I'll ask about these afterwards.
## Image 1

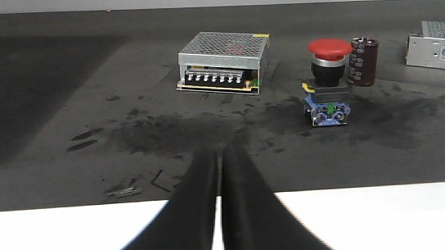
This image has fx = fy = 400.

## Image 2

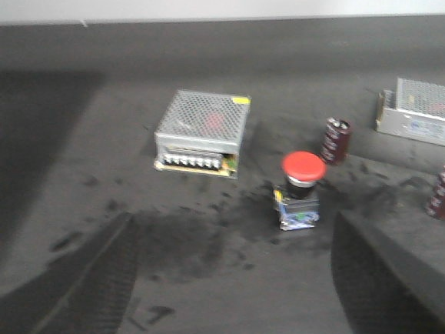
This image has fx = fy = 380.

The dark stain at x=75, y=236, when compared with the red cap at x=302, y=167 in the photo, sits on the left.
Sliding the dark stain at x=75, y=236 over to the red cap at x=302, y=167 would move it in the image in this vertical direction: up.
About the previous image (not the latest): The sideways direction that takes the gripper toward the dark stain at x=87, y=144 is left.
